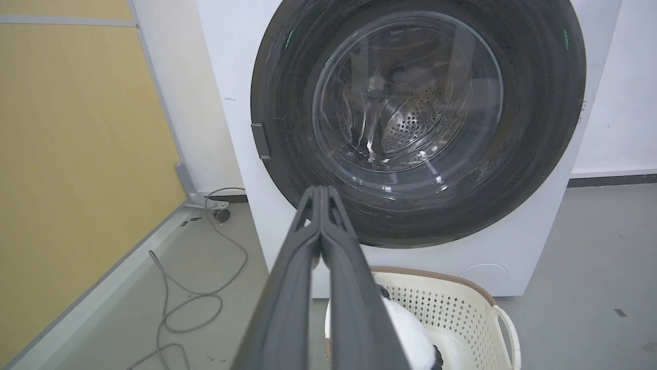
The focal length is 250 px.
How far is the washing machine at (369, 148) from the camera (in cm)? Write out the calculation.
Physical size ≈ 60.0 cm
Endpoints: (234, 148), (578, 148)
Size in the image = 578 - 234 = 344 px
Distance from the camera = focal length · physical size / size in the image = 250 · 60.0 / 344 = 43.6 cm
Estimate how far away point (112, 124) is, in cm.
77.2
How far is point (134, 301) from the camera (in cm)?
74.7
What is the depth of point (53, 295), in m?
0.605
